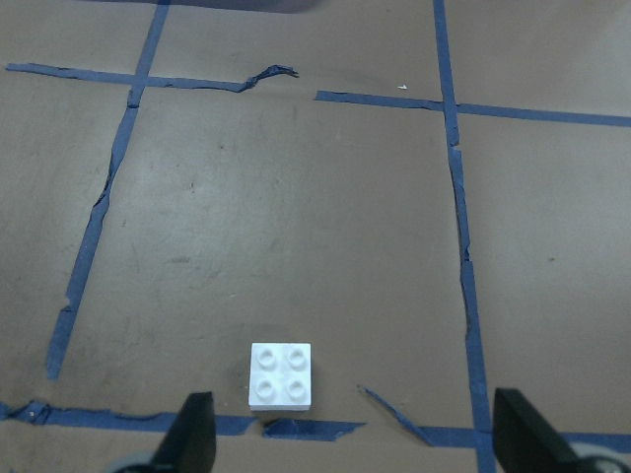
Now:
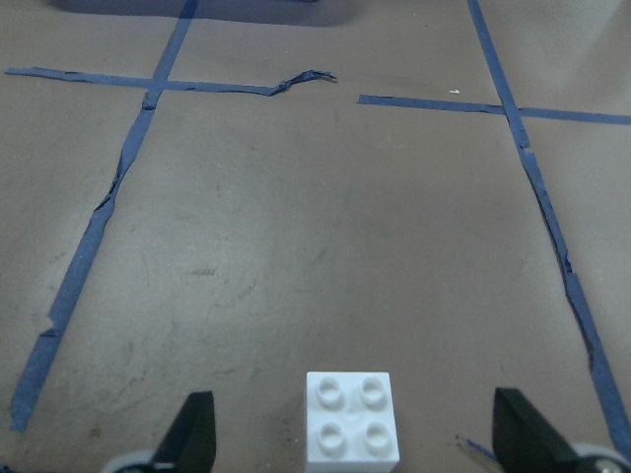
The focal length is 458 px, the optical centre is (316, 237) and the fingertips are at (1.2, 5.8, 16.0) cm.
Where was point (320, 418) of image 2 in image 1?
[259, 376]
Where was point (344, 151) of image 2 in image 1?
[299, 149]
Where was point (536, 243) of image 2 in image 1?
[445, 235]
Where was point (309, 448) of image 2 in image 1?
[250, 396]
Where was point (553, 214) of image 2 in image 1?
[465, 209]
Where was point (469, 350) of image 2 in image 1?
[378, 322]
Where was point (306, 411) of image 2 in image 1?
[249, 371]
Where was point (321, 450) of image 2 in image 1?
[258, 398]
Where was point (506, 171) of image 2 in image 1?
[433, 169]
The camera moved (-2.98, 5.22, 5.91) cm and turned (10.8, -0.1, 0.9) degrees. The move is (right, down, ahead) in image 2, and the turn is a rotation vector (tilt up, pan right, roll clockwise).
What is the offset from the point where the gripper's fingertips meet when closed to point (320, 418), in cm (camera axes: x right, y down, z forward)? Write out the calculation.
Match in image 1: (259, 376)
Lens distortion: small
Corrected for the turn = (259, 376) rotated by (-10.8, 0.1, -0.9) degrees = (258, 478)
Disparity in x = 258 - 320 = -62 px
Pixels from centre = 258 - 316 = -58 px
Depth = (focal length * move right - pixels from centre * move ahead) / disparity = (458 * (-2.98) - (-58) * 5.91) / (-62) = (-1364.84 - (-342.78)) / (-62) = -1022.06 / (-62) = 16.5 cm
Right of the camera = (x - centre x) * depth / focal length = (320 - 316) * 16.5 / 458 = 0.1 cm
Down from the camera = (y - centre y) * depth / focal length = (418 - 237) * 16.5 / 458 = 6.5 cm
From the fingertips = (right, down, depth) - fingertips = (0.1, 6.5, 16.5) - (1.2, 5.8, 16.0) = (-1.1, 0.7, 0.5) cm
Between the fingers? yes
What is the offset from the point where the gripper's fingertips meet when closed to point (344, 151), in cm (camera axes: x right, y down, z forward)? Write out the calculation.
Match in image 1: (299, 149)
Lens distortion: small
Corrected for the turn = (299, 149) rotated by (-10.8, 0.1, -0.9) degrees = (299, 237)
Disparity in y = 237 - 151 = 86 px
Pixels from centre = 237 - 237 = 0 px
Depth = (focal length * move down - pixels from centre * move ahead) / disparity = (458 * 5.22 - 0 * 5.91) / 86 = (2390.76 - 0) / 86 = 2390.76 / 86 = 27.8 cm
Right of the camera = (x - centre x) * depth / focal length = (344 - 316) * 27.8 / 458 = 1.7 cm
Down from the camera = (y - centre y) * depth / focal length = (151 - 237) * 27.8 / 458 = -5.2 cm
From the fingertips = (right, down, depth) - fingertips = (1.7, -5.2, 27.8) - (1.2, 5.8, 16.0) = (0.5, -11.0, 11.8) cm
Between the fingers? no
